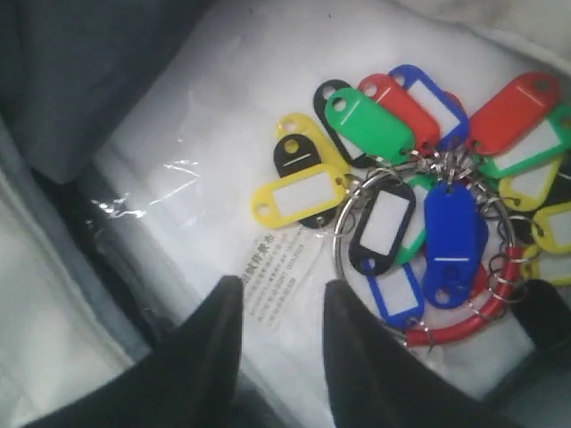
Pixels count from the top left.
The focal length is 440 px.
The distance from the fingertips to the white printed label located at (282, 259) is 3.9 inches.
